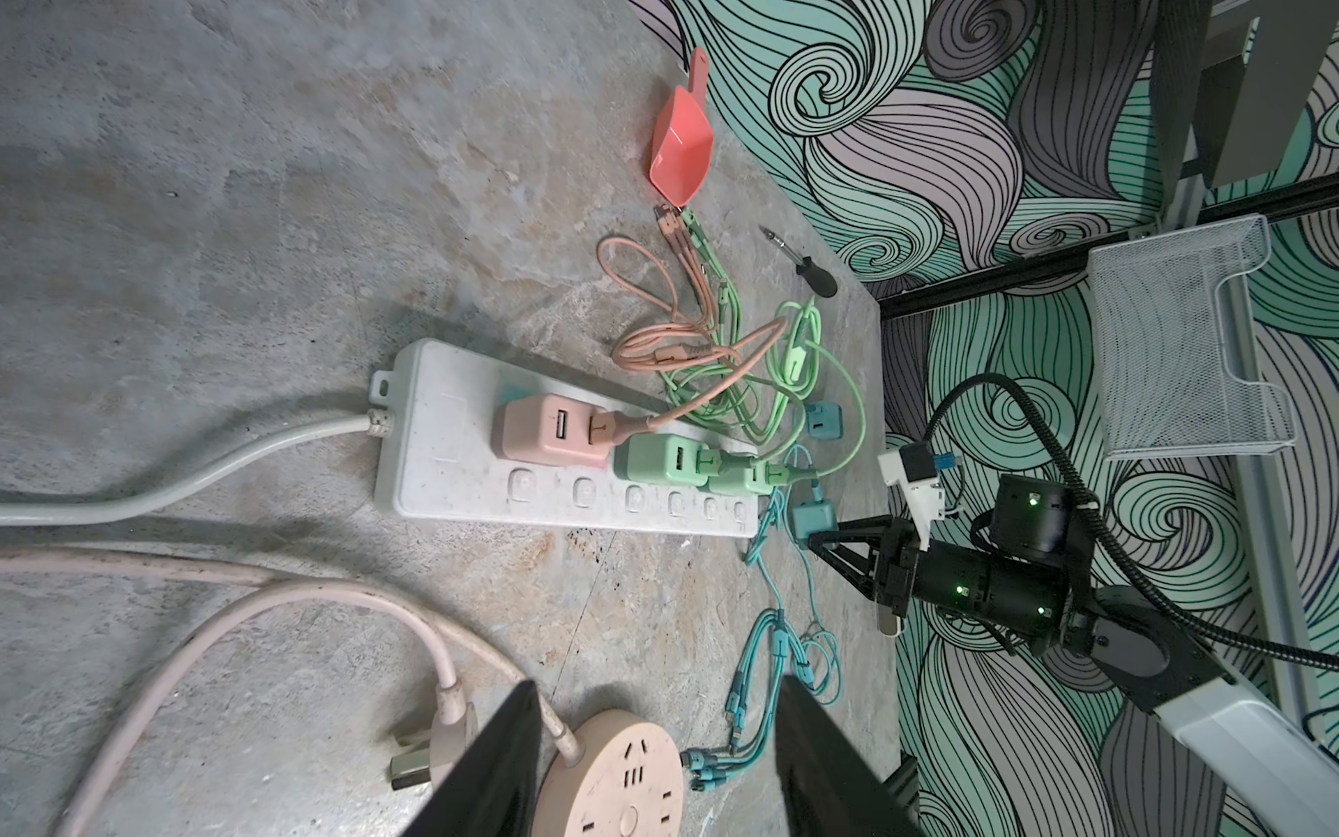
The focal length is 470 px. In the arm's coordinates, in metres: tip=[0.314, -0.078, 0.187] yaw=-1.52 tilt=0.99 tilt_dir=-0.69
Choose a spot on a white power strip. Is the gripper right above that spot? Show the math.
White power strip: pixel (443, 478)
Going straight down, the gripper lands at: (398, 618)
Offset right in the picture: about 0.015 m
Offset up in the picture: about 0.055 m
Picture right, in the arm's axes = (cos(yaw), sin(yaw)) = (cos(-1.52), sin(-1.52)) = (0.051, -0.999)
Picture up, in the arm's axes = (-sin(yaw), cos(yaw)) = (0.999, 0.051)
Move = offset right * picture right + offset up * picture up = 0.015 * (0.051, -0.999) + 0.055 * (0.999, 0.051) = (0.056, -0.012) m
New position = tip + move = (0.314, -0.078) + (0.056, -0.012) = (0.370, -0.090) m
Distance to move = sqrt(0.056^2 + (-0.012)^2) = 0.057 m
Lined up (within 0.02 m)? 0.057 >= 0.02, so no
